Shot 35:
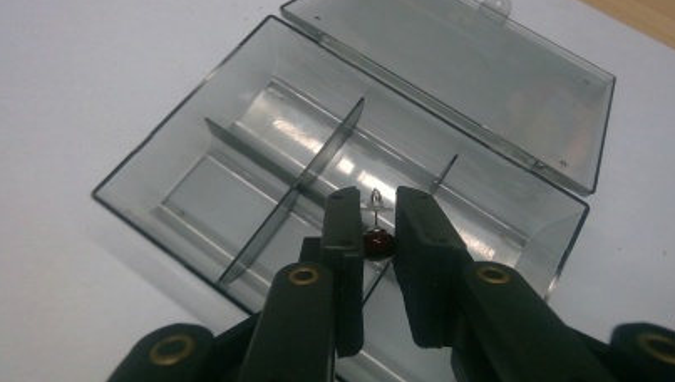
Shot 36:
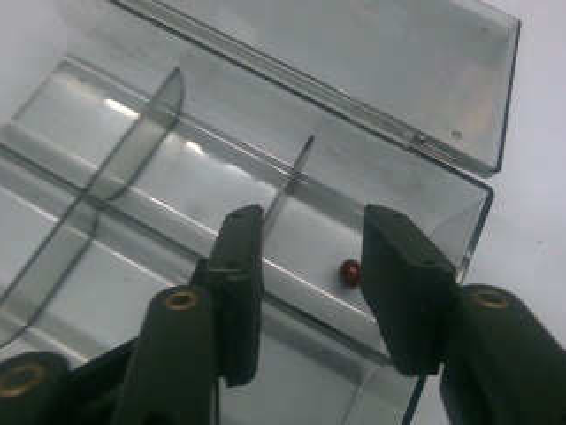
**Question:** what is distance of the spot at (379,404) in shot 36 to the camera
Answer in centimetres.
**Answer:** 13.9

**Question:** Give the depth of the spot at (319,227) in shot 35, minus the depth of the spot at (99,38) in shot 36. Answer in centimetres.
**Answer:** 3.7

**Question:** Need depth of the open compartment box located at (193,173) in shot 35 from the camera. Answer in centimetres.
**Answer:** 20.1

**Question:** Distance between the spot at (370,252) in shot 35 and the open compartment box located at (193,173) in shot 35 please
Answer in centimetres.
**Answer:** 14.0

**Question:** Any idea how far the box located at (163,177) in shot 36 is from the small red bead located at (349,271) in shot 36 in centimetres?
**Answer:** 8.4

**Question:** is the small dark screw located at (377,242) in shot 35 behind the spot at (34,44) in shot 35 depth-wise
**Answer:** no

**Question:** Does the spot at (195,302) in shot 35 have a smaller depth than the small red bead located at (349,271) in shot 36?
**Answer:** no

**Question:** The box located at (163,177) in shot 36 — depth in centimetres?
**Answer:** 15.8

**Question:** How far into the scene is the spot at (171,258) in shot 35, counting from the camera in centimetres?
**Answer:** 18.8

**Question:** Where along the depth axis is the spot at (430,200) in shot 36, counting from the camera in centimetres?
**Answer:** 14.8

